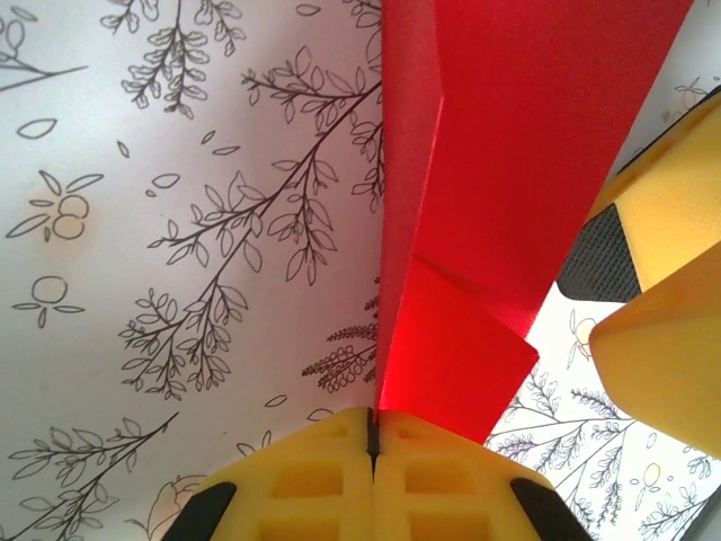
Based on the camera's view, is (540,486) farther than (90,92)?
No

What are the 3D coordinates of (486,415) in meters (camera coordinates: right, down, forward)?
(0.034, 0.041, 0.123)

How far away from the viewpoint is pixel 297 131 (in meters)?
0.101

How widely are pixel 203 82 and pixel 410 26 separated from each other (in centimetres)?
4.7

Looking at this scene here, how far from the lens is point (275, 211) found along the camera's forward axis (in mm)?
101

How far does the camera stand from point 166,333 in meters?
0.094

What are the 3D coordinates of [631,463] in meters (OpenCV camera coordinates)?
(0.098, 0.070, 0.159)

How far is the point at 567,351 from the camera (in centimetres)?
14.1

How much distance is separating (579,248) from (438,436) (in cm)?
7.3

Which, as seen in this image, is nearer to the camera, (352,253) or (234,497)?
(234,497)

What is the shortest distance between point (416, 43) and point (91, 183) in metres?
0.073

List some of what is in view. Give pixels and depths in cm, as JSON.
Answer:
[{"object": "red paper", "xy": [496, 169], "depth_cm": 11.1}]

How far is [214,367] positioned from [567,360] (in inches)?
4.26

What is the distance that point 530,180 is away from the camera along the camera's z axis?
0.112 m

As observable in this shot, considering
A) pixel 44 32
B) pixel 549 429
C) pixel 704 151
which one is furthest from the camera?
pixel 549 429

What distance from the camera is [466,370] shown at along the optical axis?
120mm

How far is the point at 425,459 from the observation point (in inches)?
2.74

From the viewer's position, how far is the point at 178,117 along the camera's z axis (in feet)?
0.300
